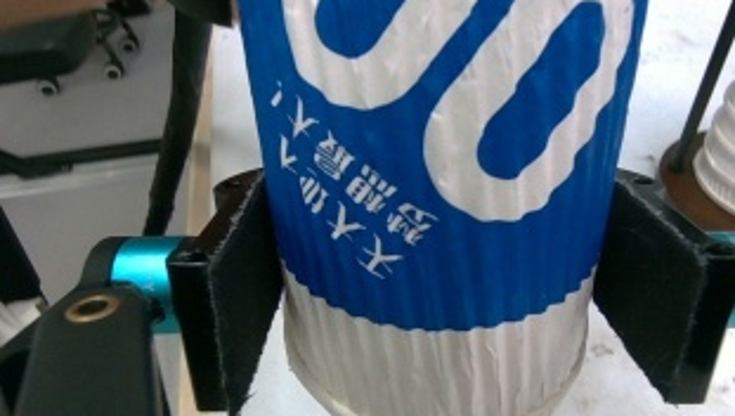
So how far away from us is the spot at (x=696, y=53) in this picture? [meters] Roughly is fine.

about 0.39 m

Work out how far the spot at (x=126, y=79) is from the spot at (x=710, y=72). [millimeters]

about 1920 mm

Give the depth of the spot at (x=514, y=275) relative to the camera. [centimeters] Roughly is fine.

about 8 cm

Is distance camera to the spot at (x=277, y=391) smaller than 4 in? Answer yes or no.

no

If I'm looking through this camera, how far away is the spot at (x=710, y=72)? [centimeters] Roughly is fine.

about 24 cm

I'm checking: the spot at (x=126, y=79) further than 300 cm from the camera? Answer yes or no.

no

